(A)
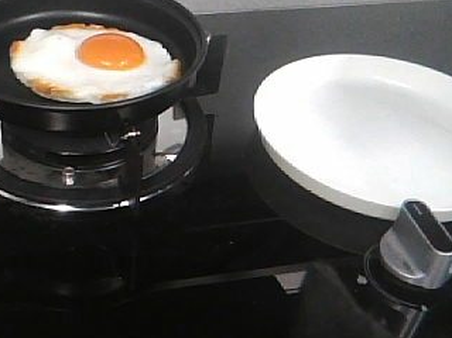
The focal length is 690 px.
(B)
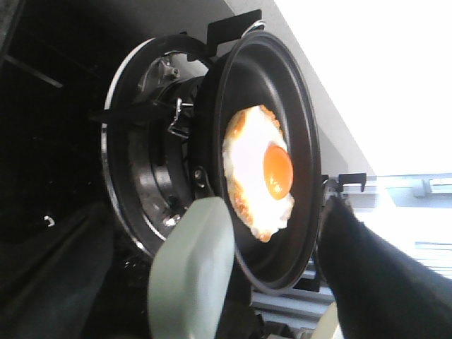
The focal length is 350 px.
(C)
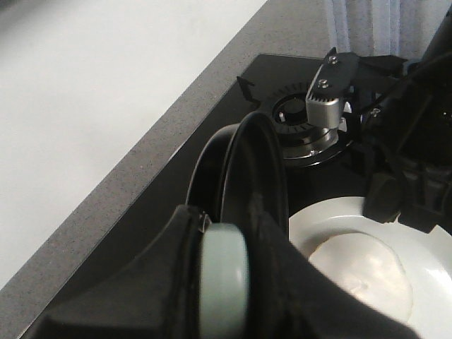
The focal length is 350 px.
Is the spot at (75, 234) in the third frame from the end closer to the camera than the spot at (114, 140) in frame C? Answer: yep
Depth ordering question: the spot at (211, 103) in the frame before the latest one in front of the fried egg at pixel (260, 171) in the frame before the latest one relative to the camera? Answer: yep
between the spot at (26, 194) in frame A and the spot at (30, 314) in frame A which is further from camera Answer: the spot at (26, 194) in frame A
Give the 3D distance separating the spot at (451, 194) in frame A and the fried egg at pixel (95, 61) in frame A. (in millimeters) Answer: 246 mm
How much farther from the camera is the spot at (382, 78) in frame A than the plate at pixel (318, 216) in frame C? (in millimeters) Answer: 175 mm
